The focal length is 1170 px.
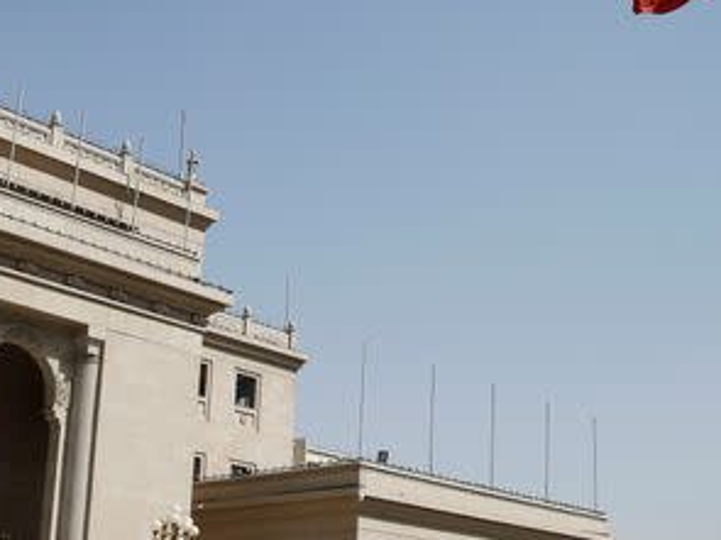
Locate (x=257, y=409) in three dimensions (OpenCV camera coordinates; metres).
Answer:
(-4.39, 6.13, 51.77)

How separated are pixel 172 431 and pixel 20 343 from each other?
5.54 metres

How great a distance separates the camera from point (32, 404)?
133 feet

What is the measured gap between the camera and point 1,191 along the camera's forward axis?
3718 centimetres

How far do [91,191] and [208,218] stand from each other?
6061mm

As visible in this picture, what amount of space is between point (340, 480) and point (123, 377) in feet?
24.7

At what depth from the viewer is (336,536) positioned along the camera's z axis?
3611 cm

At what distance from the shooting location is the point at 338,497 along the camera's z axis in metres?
36.2

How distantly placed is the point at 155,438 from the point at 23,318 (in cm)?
551

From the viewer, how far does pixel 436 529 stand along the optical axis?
126ft

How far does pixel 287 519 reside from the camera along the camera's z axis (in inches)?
1491

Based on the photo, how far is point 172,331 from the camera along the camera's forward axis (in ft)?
129

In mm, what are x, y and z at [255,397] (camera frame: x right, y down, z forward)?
(-4513, 5613, 51953)

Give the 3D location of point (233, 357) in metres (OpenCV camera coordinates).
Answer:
(-5.39, 3.84, 51.29)

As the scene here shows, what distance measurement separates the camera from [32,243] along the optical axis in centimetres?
3511

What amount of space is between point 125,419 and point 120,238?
6.32 metres

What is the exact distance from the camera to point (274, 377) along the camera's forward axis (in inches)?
2080

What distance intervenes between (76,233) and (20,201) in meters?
1.93
